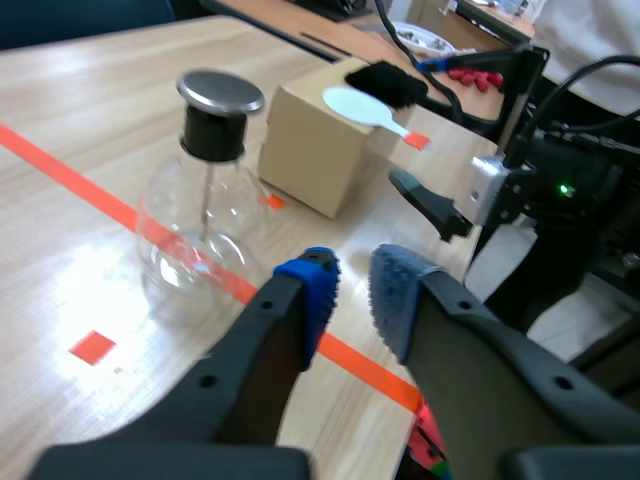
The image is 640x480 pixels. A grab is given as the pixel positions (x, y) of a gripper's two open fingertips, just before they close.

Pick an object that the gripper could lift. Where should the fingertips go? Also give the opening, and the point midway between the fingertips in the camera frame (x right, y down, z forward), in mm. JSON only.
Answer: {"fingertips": [[157, 134], [275, 150]], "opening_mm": 70, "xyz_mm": [-63, -64, 237]}

